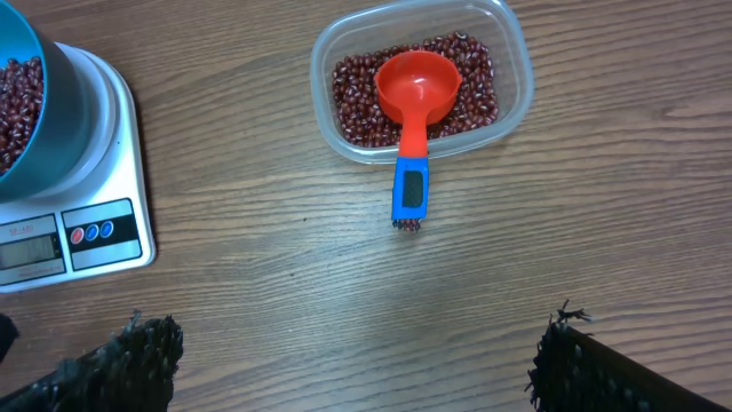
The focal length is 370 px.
Operator: To center the container @ (397, 23) on the gripper's axis, what sideways and vertical motion is required? In inches, please.
Robot: Go 1.0 inches to the right and 3.1 inches up.
Operator: What is the projected distance from the fingertips to the container @ (397, 23) along the approach direction? In inches, please.
Robot: 9.9 inches in the pointing direction.
Operator: is the orange scoop on the gripper's right side
Robot: Yes.
Operator: How far ahead of the fingertips is the orange scoop, measured along the gripper's pointing direction? In inches, please.
Robot: I'd say 10.3 inches.
Operator: What is the depth value of the white scale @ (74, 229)? In inches, please.
Robot: Roughly 13.1 inches.
